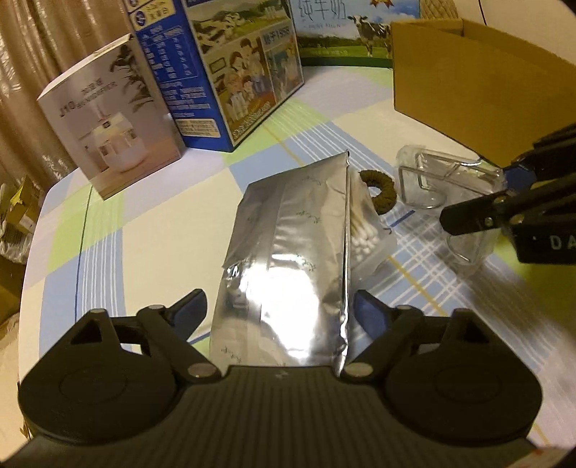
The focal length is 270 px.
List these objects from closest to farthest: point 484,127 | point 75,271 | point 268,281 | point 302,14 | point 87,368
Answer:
point 87,368 → point 268,281 → point 484,127 → point 75,271 → point 302,14

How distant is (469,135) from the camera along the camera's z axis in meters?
0.24

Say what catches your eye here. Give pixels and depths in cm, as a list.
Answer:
- foil pouch (292, 259): 14.6 cm

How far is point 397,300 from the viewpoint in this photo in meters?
0.17

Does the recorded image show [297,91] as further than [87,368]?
Yes

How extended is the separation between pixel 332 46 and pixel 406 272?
0.48 m

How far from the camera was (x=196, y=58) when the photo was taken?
0.762 feet

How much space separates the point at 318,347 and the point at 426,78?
30.7cm

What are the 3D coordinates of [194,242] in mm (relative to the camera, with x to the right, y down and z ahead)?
(-81, 13, 245)

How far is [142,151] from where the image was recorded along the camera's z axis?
1.026 feet

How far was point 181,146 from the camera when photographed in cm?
34.9

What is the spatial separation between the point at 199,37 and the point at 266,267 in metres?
0.24

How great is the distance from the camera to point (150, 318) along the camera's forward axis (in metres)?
0.09

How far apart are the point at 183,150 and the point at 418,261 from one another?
32.5 cm

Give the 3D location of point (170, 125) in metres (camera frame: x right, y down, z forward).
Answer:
(-0.146, -0.136, 0.317)

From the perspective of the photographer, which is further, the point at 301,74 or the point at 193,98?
the point at 301,74

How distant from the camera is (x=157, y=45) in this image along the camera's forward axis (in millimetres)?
231

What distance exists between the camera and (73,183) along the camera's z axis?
1.315 feet
